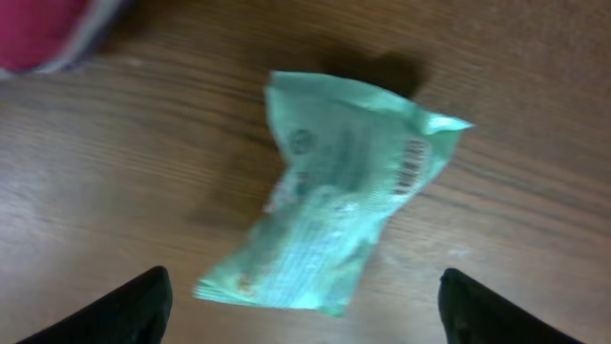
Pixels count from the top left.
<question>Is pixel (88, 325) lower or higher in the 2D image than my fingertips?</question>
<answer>Lower.</answer>
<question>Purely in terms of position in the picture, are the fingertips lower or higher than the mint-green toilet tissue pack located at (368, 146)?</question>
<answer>Lower.</answer>
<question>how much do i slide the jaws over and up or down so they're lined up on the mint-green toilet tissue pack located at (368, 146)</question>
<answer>24 mm right / 32 mm up.</answer>
